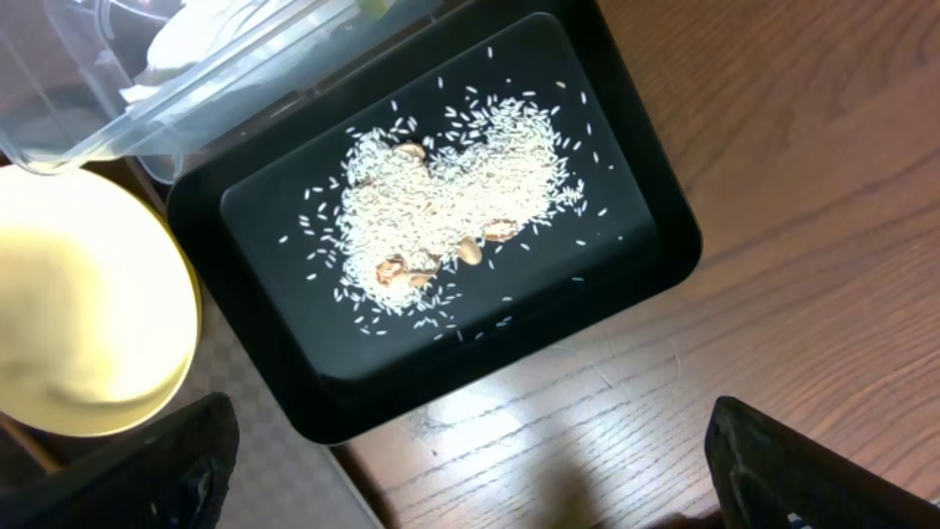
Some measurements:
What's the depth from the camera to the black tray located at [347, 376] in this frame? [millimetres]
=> 333
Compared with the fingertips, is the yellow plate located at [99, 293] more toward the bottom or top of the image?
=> Top.
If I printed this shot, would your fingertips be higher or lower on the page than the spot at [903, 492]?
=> Higher.
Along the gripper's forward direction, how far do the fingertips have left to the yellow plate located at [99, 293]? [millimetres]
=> 215
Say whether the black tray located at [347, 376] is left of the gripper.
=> Yes.
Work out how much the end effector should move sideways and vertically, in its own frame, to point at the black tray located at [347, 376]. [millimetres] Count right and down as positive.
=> (-84, 140)
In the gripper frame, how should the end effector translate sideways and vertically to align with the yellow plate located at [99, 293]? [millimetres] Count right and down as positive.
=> (-255, 84)
